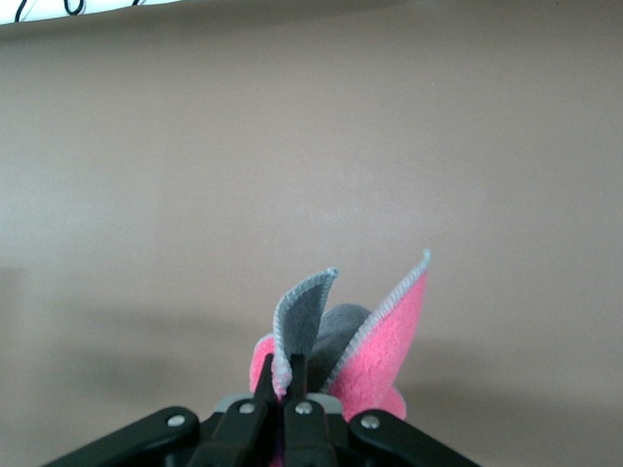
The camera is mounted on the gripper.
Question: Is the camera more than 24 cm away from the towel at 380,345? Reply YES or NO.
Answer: NO.

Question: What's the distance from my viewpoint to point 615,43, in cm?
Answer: 45.8 cm.

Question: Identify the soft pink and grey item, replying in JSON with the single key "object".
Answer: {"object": "cloth"}

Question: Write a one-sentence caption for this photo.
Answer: A black robotic gripper pinches a folded pink and grey cloth above a plain beige surface.

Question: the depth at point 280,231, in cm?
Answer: 53.8 cm.

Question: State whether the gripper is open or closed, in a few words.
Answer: Closed, pinching something

